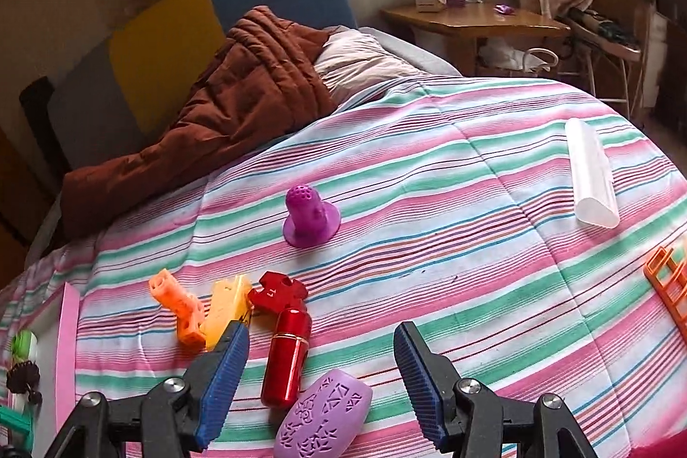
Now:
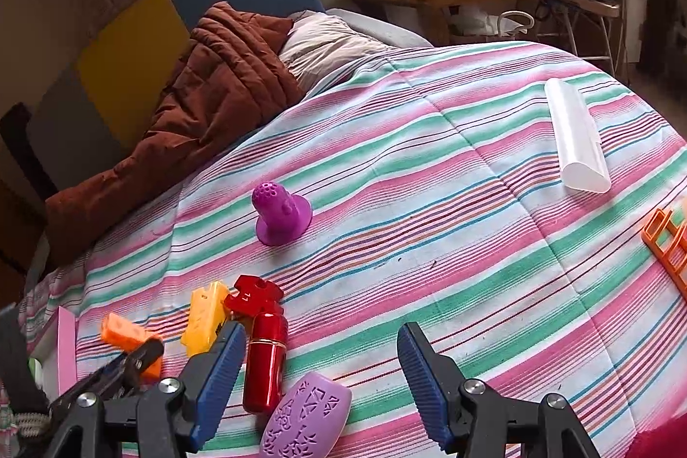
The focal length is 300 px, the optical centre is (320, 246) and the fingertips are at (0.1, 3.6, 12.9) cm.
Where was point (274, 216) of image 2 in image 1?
[304, 219]
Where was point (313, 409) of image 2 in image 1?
[336, 404]
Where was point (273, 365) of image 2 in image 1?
[296, 360]
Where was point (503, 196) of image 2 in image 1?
[521, 223]
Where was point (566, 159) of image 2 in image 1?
[580, 194]
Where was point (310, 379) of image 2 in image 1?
[334, 376]
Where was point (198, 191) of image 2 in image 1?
[225, 187]
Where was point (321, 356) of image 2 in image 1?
[343, 355]
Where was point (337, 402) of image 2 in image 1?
[360, 400]
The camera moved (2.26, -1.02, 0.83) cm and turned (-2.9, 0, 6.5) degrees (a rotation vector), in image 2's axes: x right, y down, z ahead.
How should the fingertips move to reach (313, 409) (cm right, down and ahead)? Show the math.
In image 1: (336, 404)
Lens distortion: too large to triangulate
Depth by eye ≈ 14.8 cm
Right of the camera ≈ -0.4 cm
Down from the camera ≈ 8.9 cm
Offset = (right, down, depth) − fingertips = (-0.4, 8.9, 14.8) − (0.1, 3.6, 12.9) = (-0.5, 5.3, 1.9) cm
Would closing now pinch that exact spot? no
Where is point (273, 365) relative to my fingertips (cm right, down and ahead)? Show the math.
In image 1: (296, 360)
Lens distortion: too large to triangulate
Depth by eye ≈ 17.9 cm
Right of the camera ≈ -3.0 cm
Down from the camera ≈ 7.6 cm
Offset = (right, down, depth) − fingertips = (-3.0, 7.6, 17.9) − (0.1, 3.6, 12.9) = (-3.1, 4.0, 5.0) cm
Would closing now pinch that exact spot? no
